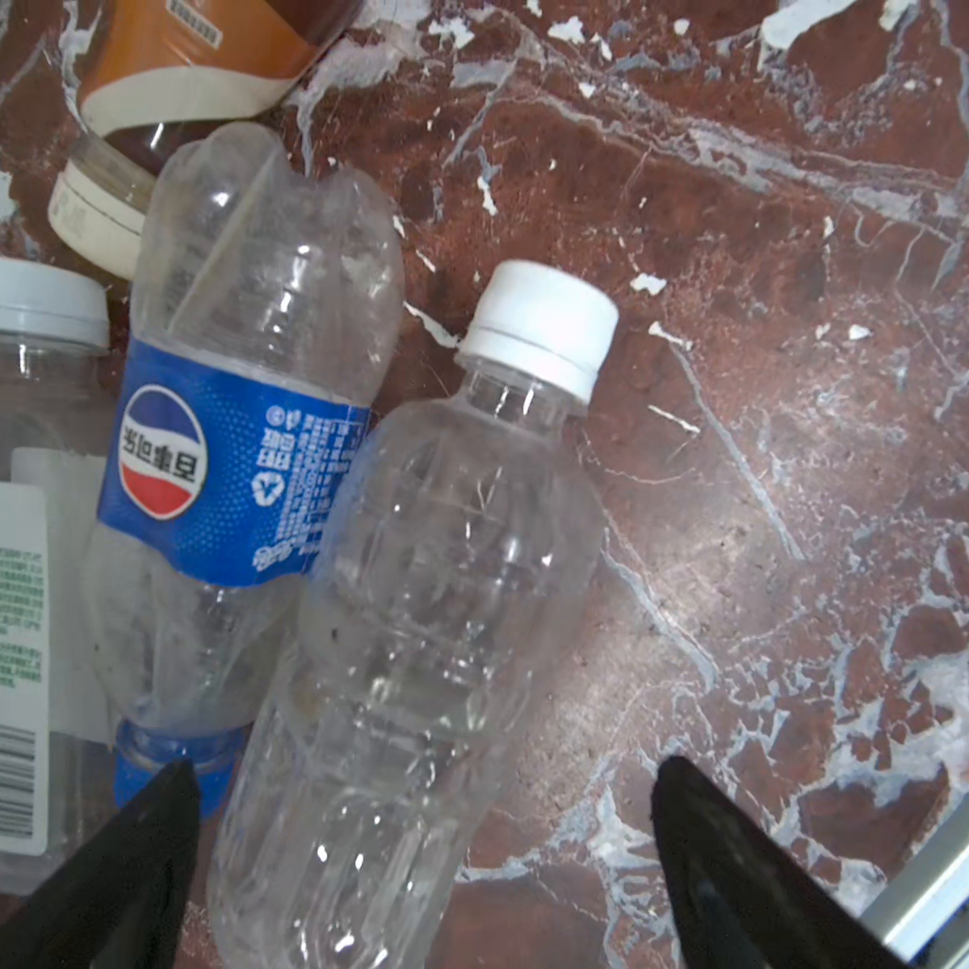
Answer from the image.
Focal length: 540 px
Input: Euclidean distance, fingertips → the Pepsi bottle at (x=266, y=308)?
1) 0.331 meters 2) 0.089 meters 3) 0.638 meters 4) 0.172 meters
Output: 2
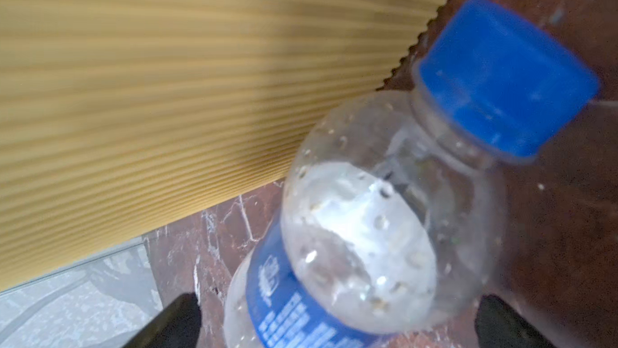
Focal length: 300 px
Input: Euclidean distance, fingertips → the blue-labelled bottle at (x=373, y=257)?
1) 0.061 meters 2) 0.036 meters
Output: 2
